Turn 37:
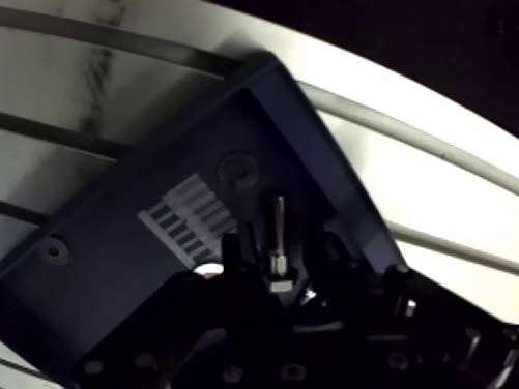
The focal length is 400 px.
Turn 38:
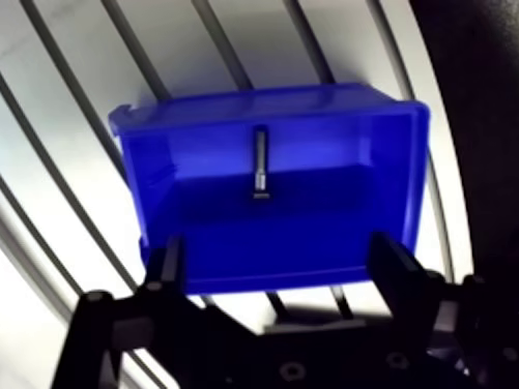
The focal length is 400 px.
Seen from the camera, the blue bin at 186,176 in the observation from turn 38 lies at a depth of 267 mm.
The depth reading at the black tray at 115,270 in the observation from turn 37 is 193 mm.
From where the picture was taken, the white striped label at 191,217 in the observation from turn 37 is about 181 mm away.
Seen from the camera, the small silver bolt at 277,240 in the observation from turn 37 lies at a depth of 180 mm.
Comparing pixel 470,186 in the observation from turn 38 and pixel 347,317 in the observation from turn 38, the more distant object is pixel 470,186 in the observation from turn 38.
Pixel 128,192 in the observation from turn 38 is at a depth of 272 mm.
